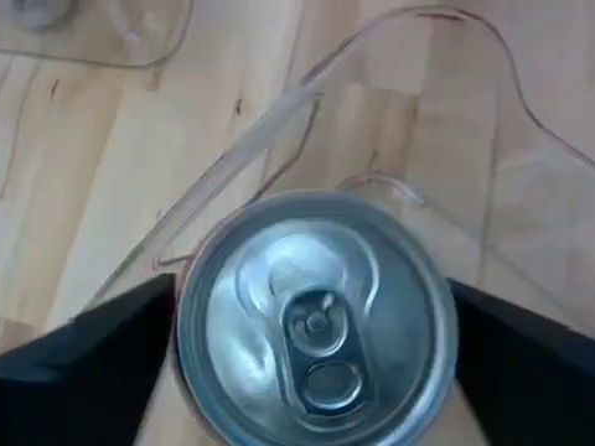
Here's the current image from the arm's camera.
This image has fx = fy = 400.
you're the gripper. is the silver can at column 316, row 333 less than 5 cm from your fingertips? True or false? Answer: True.
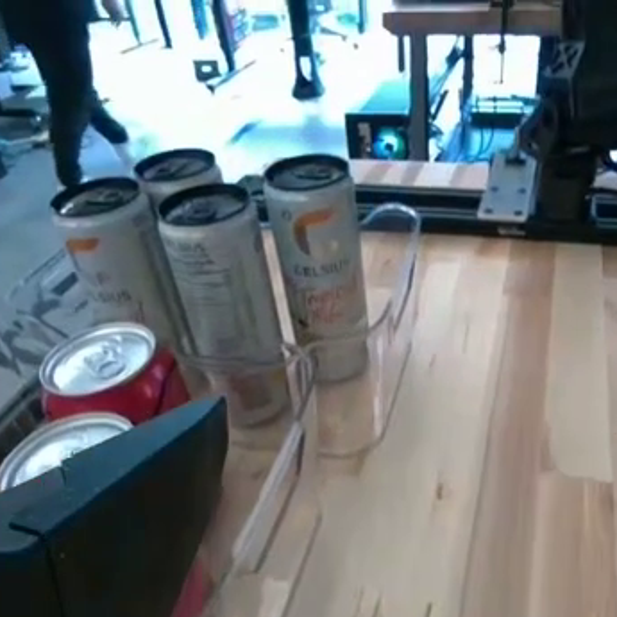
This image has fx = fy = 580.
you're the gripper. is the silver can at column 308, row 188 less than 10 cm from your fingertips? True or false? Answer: False.
